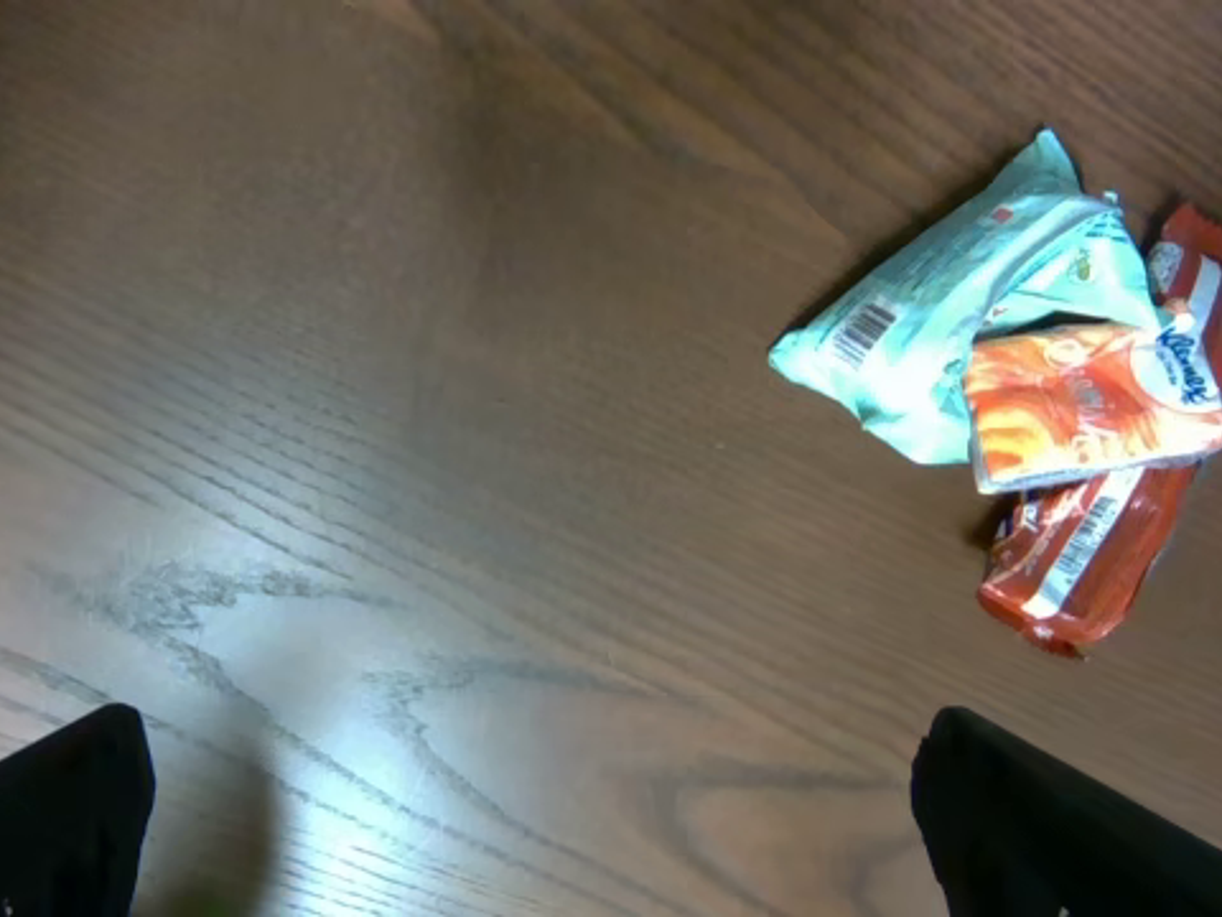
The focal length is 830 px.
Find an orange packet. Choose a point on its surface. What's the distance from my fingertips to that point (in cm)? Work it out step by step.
Where the fingertips would meet: pixel (523, 753), depth ≈ 9.5 cm
Orange packet: pixel (1093, 396), depth ≈ 27.1 cm
Ahead = object depth − fingertip depth = 27.1 − 9.5 = 17.6 cm
Right of the fingertips ≈ 18.7 cm
Down from the fingertips ≈ -5.5 cm
Straight-line distance = √(ahead² + right² + down²) = √(17.6² + 18.7² + (-5.5)²) = 26.3 cm
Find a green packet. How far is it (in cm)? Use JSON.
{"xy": [1024, 258], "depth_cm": 26.2}
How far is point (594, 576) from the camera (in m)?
0.31
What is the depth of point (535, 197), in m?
0.28
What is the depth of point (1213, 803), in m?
0.36
